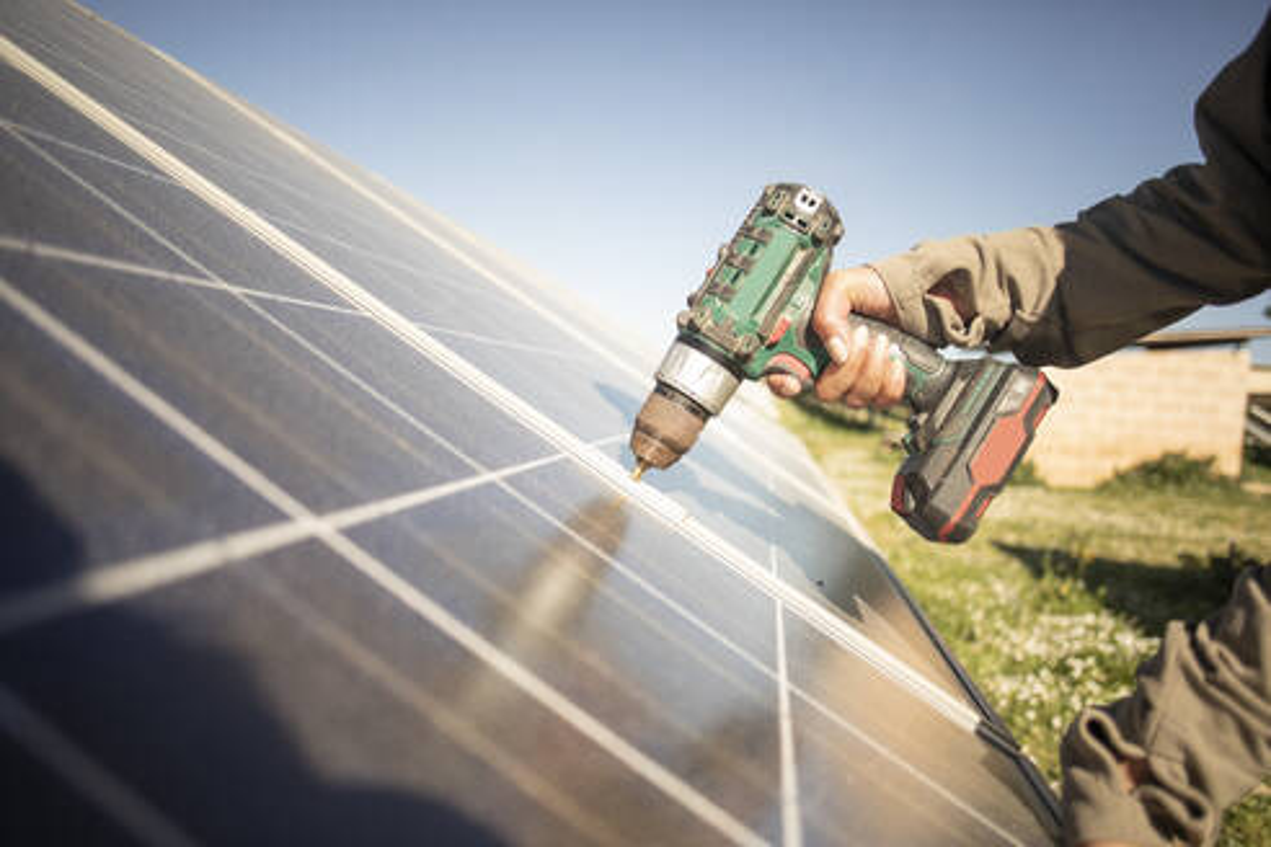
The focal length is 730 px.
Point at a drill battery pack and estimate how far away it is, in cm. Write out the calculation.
Position in the image: (970, 448)
Edge pixels: (915, 528), (1024, 367)
Apparent span = sqrt((1024 - 915)^2 + (528 - 367)^2) = 194 px
True span: about 11.5 cm
Distance from the camera = focal length * true span / apparent span = 730 * 11.5 / 194 = 43.3 cm
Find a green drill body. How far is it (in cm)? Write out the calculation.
Position in the image: (768, 287)
Edge pixels: (734, 370), (807, 189)
Apparent span = sqrt((807 - 734)^2 + (370 - 189)^2) = 195 px
True span: about 11.4 cm
Distance from the camera = focal length * true span / apparent span = 730 * 11.4 / 195 = 42.7 cm
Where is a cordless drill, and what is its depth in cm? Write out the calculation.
Position in the image: (781, 339)
Edge pixels: (693, 298), (1019, 458)
Apparent span = sqrt((1019 - 693)^2 + (458 - 298)^2) = 363 px
True span: about 21.3 cm
Distance from the camera = focal length * true span / apparent span = 730 * 21.3 / 363 = 42.8 cm
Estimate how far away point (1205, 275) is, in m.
0.370
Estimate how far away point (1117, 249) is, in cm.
39.6
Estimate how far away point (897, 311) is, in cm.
45.5
